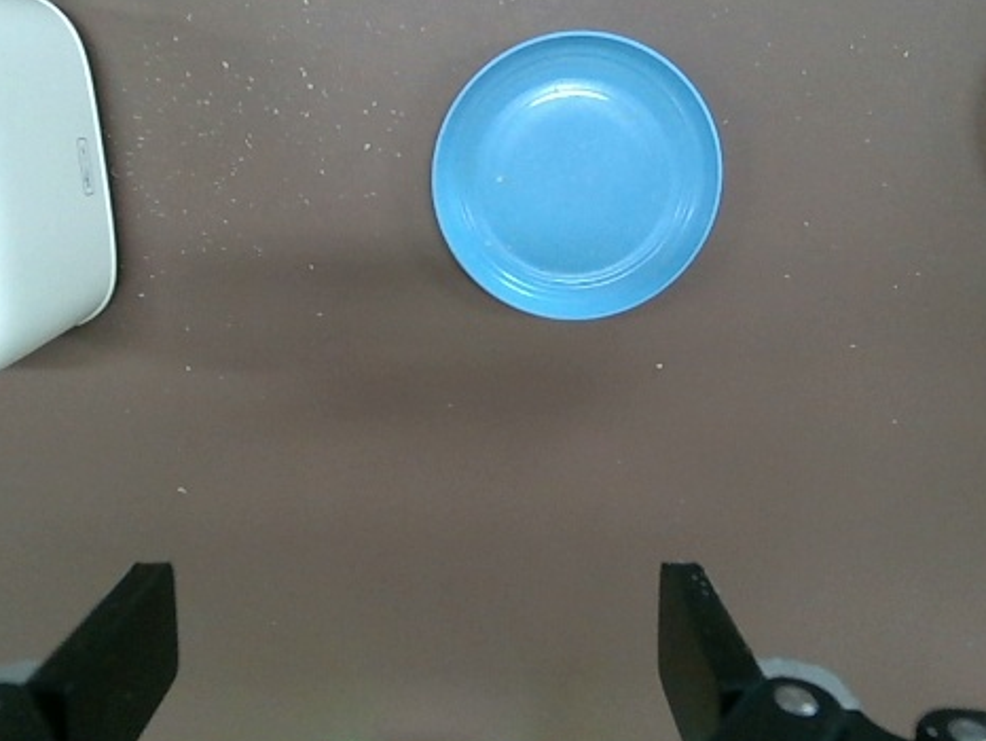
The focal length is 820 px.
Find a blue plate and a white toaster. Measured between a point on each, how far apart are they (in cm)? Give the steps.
Blue plate: at (576, 172), depth ≈ 57.7 cm
White toaster: at (11, 176), depth ≈ 44.8 cm
Difference in the image plane ≈ 32.7 cm
Depth difference = 57.7 - 44.8 = 12.9 cm
Total distance = √(difference in the image plane² + depth difference²) = √(32.7² + 12.9²) = 35.2 cm
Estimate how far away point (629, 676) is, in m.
0.683
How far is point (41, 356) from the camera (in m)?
0.610
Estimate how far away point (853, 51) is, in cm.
56.6
